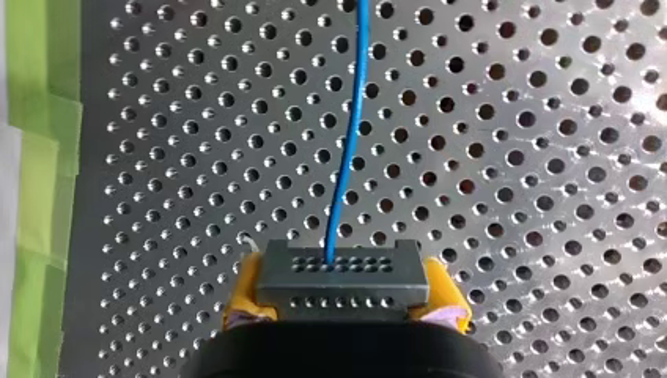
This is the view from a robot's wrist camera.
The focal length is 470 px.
**Question:** What's farther from the viewpoint: pixel (512, 52) or the connector at (342, 273)?
**Answer:** pixel (512, 52)

**Question:** distance the table at (551, 196) and the connector at (342, 273)
(Unit: centimeters)
**Answer:** 17.6

**Question:** please estimate depth for pixel (65, 181)
(Unit: centimeters)
**Answer:** 30.4

**Question:** What's the depth of the table at (551, 196) in this frame in centimeters?
**Answer:** 24.8

**Question:** I want to know how far pixel (309, 63) is from the camera. (Unit: centimeters)
**Answer:** 25.6

